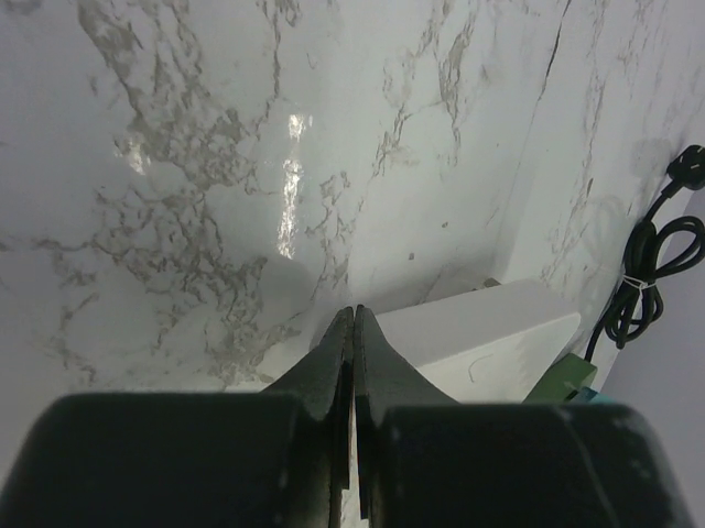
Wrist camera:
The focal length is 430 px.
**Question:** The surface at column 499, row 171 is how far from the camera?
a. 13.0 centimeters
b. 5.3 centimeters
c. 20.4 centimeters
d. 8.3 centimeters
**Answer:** c

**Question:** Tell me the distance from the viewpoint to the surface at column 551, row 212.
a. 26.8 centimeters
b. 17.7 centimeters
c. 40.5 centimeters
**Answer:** a

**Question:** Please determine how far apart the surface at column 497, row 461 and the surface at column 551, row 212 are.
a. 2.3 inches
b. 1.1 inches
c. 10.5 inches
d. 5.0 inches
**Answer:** c

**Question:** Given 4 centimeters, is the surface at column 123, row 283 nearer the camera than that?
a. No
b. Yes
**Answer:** a

